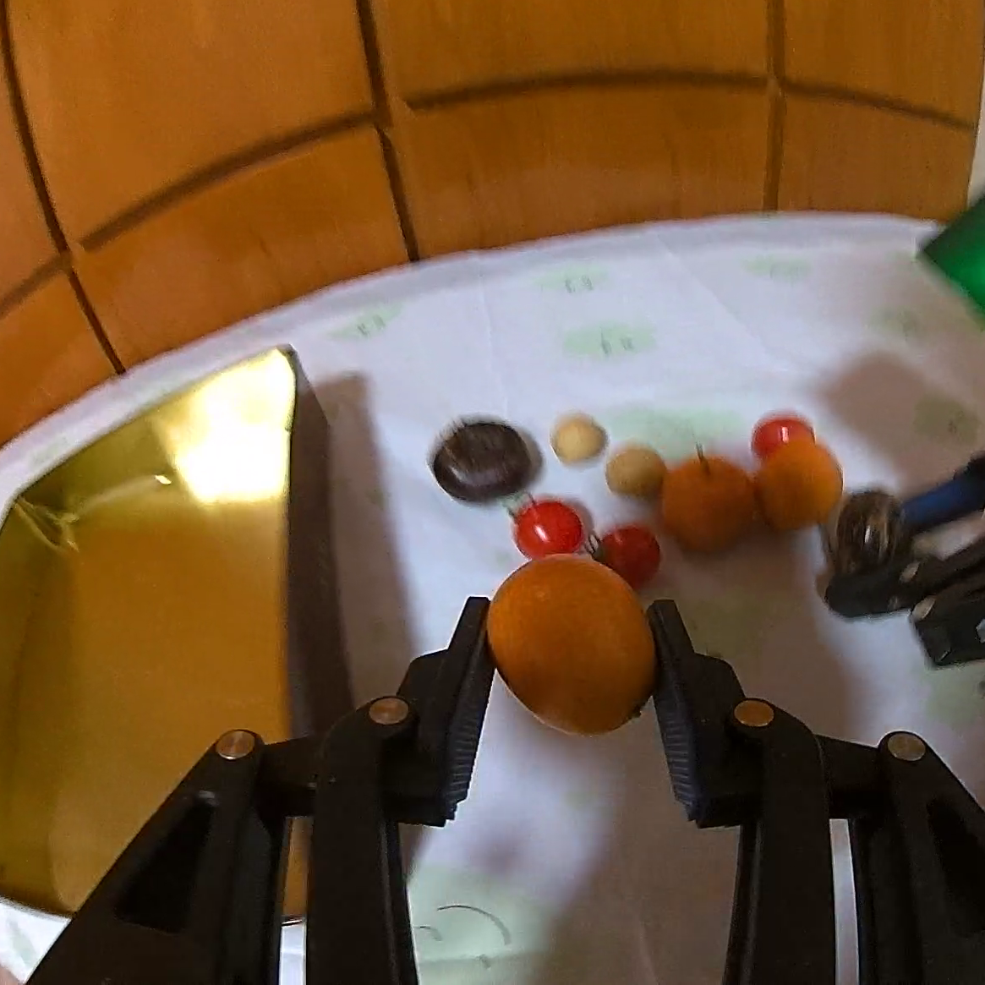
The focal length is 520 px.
If you use the orange fruit at 570,639 as a reference, is the gold tray at 156,597 on the left or the right in the photo?

left

From this view, does the orange fruit at 570,639 appear narrower than 2 centimetres?

No

quick depth q: does the gold tray at 156,597 need to go farther from the cam or closer to the cam to get to the orange fruit at 570,639?

closer

